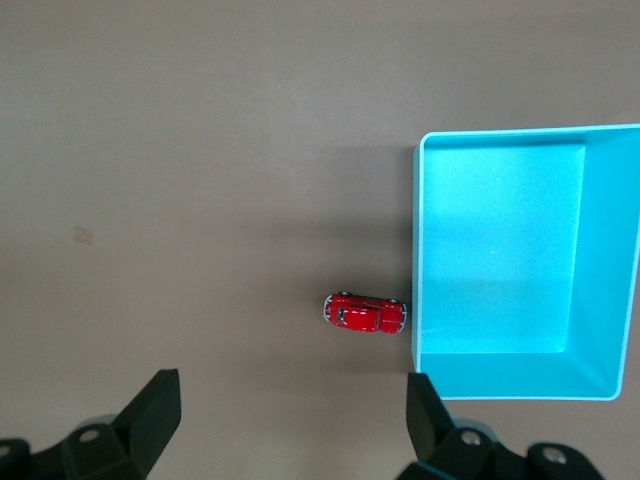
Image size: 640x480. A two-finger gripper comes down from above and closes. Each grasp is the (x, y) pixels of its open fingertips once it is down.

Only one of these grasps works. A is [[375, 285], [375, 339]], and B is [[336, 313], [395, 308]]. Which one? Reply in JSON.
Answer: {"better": "A", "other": "too_narrow"}

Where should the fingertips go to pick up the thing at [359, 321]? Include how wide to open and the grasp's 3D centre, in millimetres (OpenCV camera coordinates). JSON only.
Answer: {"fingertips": [[358, 336], [374, 284]], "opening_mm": 83, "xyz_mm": [61, 98, 545]}

